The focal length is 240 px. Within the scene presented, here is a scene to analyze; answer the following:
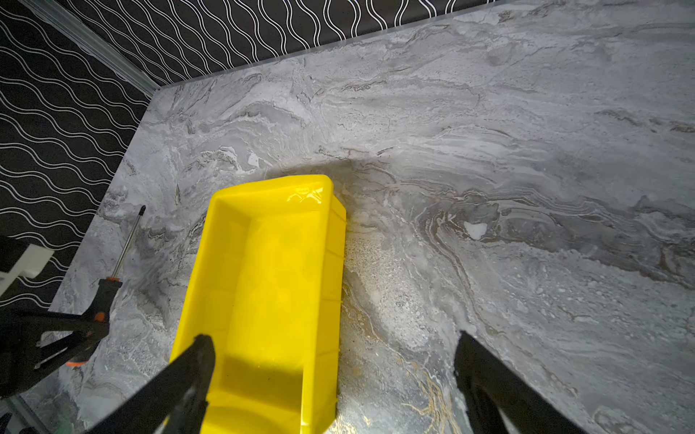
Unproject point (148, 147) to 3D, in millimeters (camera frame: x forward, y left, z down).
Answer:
(611, 474, -151)

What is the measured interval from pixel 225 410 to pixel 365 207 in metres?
0.262

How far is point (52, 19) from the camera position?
22.50 inches

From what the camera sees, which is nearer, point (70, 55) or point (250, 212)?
point (250, 212)

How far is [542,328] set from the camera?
0.695ft

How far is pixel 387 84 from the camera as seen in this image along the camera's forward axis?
0.370m

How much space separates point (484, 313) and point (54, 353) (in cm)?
47.8

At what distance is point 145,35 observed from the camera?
1.942 ft

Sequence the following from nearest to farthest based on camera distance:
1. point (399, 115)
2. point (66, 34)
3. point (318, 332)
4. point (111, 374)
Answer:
point (318, 332), point (399, 115), point (111, 374), point (66, 34)

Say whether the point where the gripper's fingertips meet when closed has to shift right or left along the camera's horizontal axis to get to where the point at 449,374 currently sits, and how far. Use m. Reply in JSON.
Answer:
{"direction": "right", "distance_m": 0.106}

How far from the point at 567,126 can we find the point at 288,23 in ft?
1.589

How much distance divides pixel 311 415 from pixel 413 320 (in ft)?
0.411

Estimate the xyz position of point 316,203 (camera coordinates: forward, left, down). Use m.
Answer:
(0.316, 0.027, -0.010)

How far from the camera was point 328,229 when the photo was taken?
0.824 ft

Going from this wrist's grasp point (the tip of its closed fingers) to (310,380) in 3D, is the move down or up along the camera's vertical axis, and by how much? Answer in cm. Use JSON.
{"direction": "down", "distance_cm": 8.3}

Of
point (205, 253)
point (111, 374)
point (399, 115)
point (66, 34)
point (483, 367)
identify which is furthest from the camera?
point (66, 34)

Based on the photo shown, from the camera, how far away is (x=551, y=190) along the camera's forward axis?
9.53 inches

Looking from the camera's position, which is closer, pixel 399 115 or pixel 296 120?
pixel 399 115

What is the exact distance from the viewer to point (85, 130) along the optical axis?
0.630 m

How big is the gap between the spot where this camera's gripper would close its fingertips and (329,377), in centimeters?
17.8

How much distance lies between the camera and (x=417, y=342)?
245 mm

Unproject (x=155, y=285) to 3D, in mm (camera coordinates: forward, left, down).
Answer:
(429, 320, 123)

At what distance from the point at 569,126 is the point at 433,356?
0.263 metres

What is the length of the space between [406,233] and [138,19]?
74.2 cm

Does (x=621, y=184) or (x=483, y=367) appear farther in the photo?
(x=621, y=184)

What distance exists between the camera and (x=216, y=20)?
1.677ft

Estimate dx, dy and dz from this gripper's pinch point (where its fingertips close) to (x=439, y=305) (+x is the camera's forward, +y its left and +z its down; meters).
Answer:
(0.154, -0.106, 0.040)
